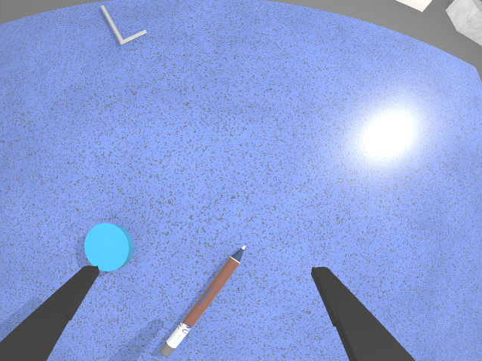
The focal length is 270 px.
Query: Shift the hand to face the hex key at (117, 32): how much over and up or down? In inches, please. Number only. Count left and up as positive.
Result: [3.6, 5.5]
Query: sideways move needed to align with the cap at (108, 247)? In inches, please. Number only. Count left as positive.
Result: 2.7
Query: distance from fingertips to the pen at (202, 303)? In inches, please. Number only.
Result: 2.8
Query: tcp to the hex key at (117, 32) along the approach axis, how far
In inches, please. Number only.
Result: 6.1
